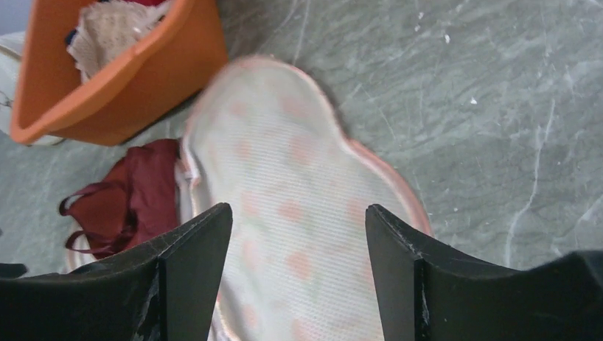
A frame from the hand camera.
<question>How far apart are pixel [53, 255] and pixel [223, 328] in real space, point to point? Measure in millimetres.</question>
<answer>324 millimetres</answer>
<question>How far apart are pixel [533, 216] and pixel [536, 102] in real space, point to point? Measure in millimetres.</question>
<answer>84 millimetres</answer>
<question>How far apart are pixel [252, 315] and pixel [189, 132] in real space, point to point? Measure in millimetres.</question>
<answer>221 millimetres</answer>
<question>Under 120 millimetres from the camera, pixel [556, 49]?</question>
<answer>No</answer>
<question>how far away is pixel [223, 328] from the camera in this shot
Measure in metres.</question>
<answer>0.281 metres</answer>
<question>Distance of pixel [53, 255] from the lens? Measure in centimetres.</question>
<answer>44.9 centimetres</answer>
